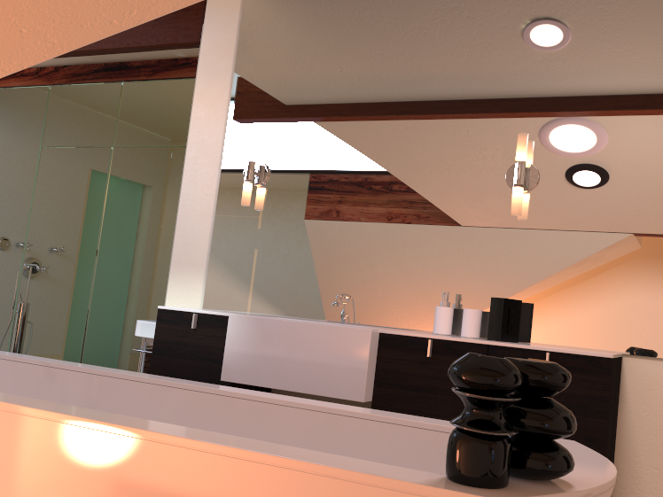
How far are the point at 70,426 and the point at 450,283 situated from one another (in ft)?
6.57

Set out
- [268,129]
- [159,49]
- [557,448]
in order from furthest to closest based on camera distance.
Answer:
[159,49] → [268,129] → [557,448]

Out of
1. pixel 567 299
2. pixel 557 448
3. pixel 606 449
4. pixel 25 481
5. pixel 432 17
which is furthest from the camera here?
pixel 432 17

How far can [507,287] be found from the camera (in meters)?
3.15

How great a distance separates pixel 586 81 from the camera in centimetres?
314

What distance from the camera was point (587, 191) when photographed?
307 centimetres

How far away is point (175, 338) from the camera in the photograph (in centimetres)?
334

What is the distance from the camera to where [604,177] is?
10.0ft

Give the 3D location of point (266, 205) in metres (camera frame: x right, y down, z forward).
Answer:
(-0.30, -0.20, 3.66)

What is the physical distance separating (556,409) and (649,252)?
5.98 ft

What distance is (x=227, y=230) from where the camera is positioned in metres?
3.73

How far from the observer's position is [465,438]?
126 cm

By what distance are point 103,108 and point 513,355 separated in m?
3.87

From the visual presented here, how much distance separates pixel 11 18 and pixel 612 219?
246cm

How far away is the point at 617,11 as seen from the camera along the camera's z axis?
314 centimetres

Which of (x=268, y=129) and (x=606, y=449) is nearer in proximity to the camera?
(x=606, y=449)

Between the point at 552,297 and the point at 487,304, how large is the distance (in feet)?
0.83

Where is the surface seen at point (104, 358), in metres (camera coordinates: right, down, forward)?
(-1.53, 0.74, 5.26)

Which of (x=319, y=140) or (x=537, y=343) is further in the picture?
(x=319, y=140)

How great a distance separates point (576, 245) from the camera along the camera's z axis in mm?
3060

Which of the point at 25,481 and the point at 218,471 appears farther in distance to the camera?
the point at 25,481

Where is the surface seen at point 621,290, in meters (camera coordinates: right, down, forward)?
(1.09, 0.16, 2.97)

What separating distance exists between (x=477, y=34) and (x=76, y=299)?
3.40m
